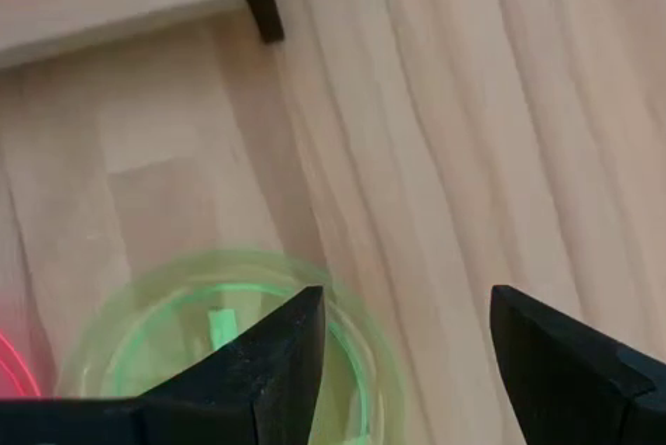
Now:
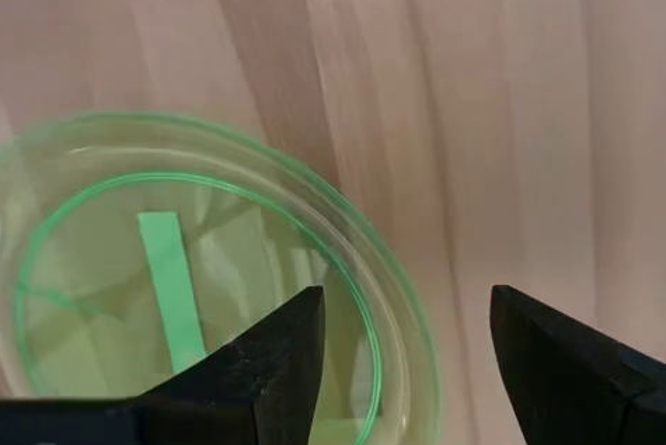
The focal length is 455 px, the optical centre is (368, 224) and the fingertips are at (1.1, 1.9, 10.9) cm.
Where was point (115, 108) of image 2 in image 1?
[197, 251]
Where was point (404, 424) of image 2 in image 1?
[385, 443]
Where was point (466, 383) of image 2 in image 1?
[425, 423]
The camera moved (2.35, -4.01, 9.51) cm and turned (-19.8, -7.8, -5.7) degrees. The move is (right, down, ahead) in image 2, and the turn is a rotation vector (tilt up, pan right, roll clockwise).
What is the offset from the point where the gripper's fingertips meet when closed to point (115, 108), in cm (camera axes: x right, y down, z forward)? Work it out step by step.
In image 1: (197, 251)
Lens distortion: small
With the camera's turn undone = (197, 251) rotated by (19.8, 7.8, 5.7) degrees = (265, 78)
Shift in x = 265 - 115 = 150 px
Pixels from centre = 265 - 368 = -103 px
Depth = (focal length * move right - pixels from centre * move ahead) / shift = (455 * 2.35 - (-103) * 9.51) / 150 = (1069.25 - (-979.53)) / 150 = 2048.78 / 150 = 13.7 cm
Right of the camera = (x - centre x) * depth / focal length = (115 - 368) * 13.7 / 455 = -7.6 cm
Down from the camera = (y - centre y) * depth / focal length = (108 - 224) * 13.7 / 455 = -3.5 cm
Offset = (right, down, depth) - fingertips = (-7.6, -3.5, 13.7) - (1.1, 1.9, 10.9) = (-8.7, -5.4, 2.8) cm
Between the fingers? no
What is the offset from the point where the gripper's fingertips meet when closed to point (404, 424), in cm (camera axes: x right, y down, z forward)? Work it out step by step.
In image 1: (385, 443)
Lens distortion: small
With the camera's turn undone = (385, 443) rotated by (19.8, 7.8, 5.7) degrees = (431, 276)
Shift in y = 276 - 424 = -148 px
Pixels from centre = 276 - 224 = 52 px
Depth = (focal length * move down - pixels from centre * move ahead) / shift = (455 * (-4.01) - 52 * 9.51) / (-148) = (-1824.55 - 494.52) / (-148) = -2319.07 / (-148) = 15.7 cm
Right of the camera = (x - centre x) * depth / focal length = (404 - 368) * 15.7 / 455 = 1.2 cm
Down from the camera = (y - centre y) * depth / focal length = (424 - 224) * 15.7 / 455 = 6.9 cm
Offset = (right, down, depth) - fingertips = (1.2, 6.9, 15.7) - (1.1, 1.9, 10.9) = (0.1, 5.0, 4.8) cm
Between the fingers? no
